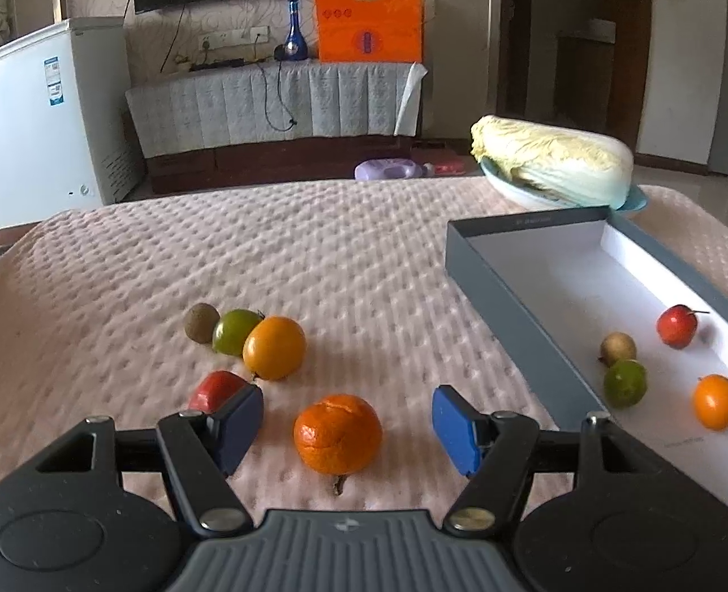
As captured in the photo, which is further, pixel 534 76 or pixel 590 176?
pixel 534 76

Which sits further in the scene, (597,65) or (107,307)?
(597,65)

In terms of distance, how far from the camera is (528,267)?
12.71 inches

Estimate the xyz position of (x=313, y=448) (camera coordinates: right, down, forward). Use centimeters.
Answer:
(-2.1, 6.6, 17.4)

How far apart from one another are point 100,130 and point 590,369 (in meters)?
1.82

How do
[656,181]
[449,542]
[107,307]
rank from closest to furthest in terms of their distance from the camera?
[449,542] → [107,307] → [656,181]

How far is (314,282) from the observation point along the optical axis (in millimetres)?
319

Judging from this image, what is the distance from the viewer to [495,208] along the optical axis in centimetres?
42.4

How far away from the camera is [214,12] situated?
5.229 feet

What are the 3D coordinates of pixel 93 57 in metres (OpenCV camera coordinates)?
(-1.079, -0.963, 1.234)

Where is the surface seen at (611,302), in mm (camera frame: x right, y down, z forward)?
(192, 5, 288)

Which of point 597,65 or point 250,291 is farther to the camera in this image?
point 597,65

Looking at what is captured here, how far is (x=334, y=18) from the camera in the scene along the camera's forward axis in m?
1.36

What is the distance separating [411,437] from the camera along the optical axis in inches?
8.06

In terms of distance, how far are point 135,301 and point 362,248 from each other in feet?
0.64

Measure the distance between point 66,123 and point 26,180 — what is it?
0.34 meters

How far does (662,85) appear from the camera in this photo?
1.88 metres

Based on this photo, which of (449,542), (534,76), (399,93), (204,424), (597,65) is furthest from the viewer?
(534,76)

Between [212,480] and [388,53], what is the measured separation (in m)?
1.70

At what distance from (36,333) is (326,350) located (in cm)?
23.5

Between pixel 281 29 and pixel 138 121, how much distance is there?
2.596 ft

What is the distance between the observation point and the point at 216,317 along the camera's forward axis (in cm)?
26.2

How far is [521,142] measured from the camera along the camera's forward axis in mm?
429
